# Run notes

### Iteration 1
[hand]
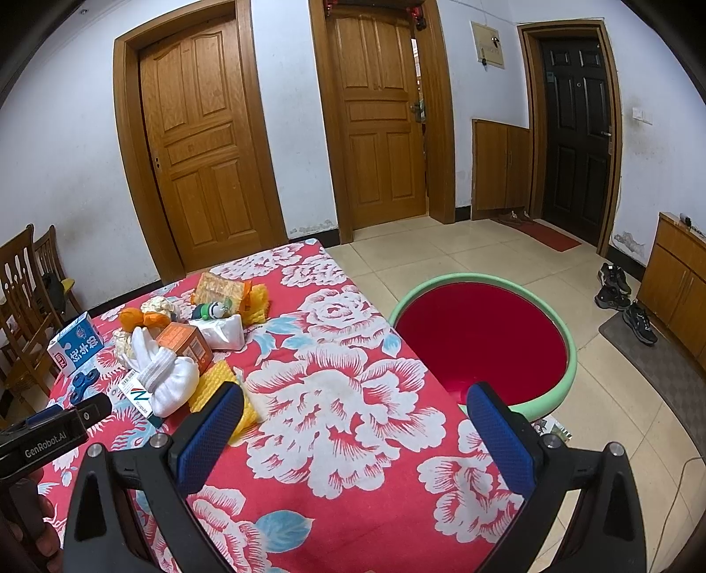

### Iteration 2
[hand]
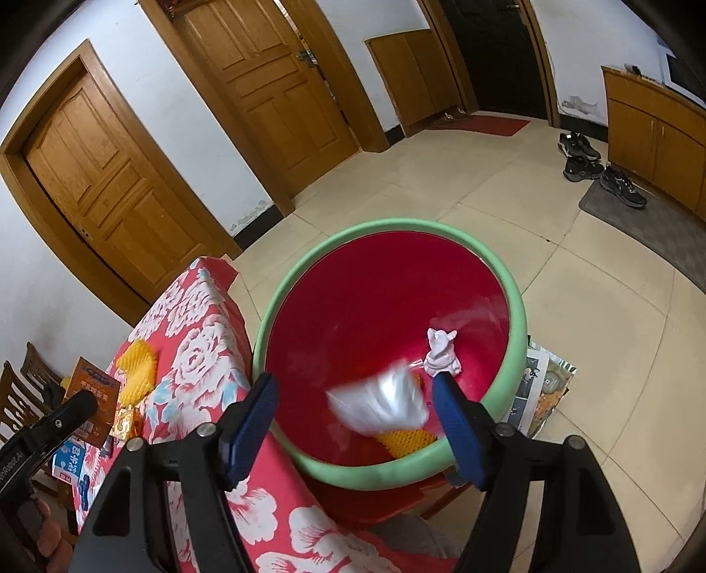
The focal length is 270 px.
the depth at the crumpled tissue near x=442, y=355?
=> About 1.2 ft
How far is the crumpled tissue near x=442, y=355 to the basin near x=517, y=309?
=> About 0.8 ft
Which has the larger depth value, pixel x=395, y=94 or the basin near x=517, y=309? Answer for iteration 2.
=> Pixel x=395, y=94
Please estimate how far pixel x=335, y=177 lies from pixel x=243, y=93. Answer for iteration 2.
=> About 3.1 ft
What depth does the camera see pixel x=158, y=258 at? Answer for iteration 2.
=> About 5.1 ft
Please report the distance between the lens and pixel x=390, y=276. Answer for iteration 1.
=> About 4.8 ft
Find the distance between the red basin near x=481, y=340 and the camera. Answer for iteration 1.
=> About 1.4 ft
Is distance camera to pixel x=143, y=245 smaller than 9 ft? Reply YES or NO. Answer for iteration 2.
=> YES
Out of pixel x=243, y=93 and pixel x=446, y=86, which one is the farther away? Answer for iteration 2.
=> Pixel x=446, y=86
